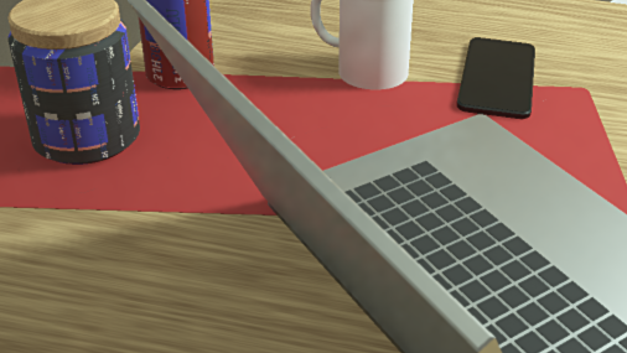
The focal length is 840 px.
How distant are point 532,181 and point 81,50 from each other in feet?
1.218

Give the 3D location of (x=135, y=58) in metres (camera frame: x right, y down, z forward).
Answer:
(-0.180, -0.120, 0.868)

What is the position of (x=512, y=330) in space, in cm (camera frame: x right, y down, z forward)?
(13.0, 10.1, 54.4)

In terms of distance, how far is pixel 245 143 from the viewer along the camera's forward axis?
1.628 feet

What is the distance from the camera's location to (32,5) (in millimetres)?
683

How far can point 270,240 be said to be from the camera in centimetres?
64.0

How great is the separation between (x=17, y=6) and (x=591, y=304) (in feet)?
1.613

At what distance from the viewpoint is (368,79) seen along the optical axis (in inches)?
31.94

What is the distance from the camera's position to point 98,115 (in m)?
0.692

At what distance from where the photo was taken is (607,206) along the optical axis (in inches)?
25.51

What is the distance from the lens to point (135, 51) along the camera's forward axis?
2.891ft

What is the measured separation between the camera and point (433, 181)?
67.5 centimetres

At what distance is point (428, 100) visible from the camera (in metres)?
0.800

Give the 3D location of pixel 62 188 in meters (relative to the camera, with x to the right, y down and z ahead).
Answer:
(-0.199, 0.009, 0.693)
